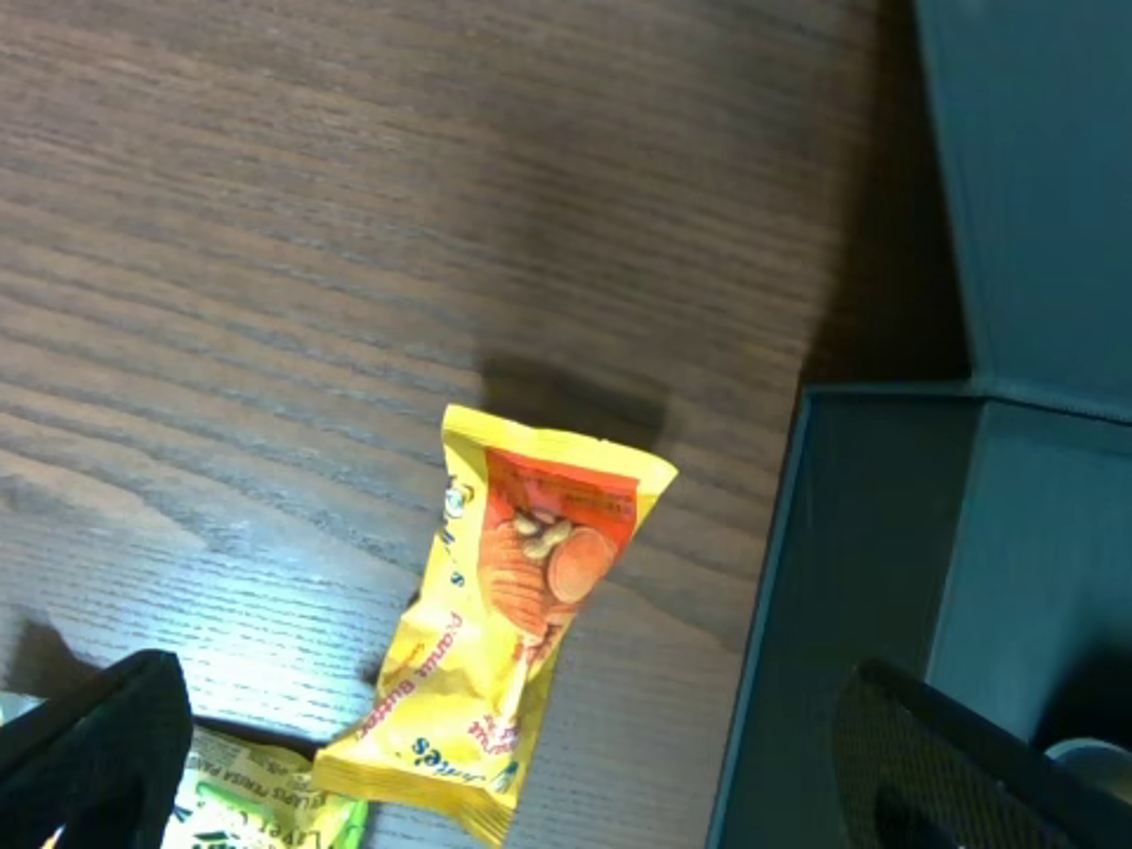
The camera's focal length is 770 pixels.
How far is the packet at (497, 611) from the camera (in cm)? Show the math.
Actual size ≈ 11.1 cm
Edge pixels: (425, 805), (564, 434)
Apparent size = √((564 − 425)² + (805 − 434)²) = 396 px
Distance = focal length × actual size / apparent size = 770 × 11.1 / 396 = 21.6 cm
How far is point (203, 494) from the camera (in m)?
0.230
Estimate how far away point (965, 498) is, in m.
0.158
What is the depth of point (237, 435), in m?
0.230
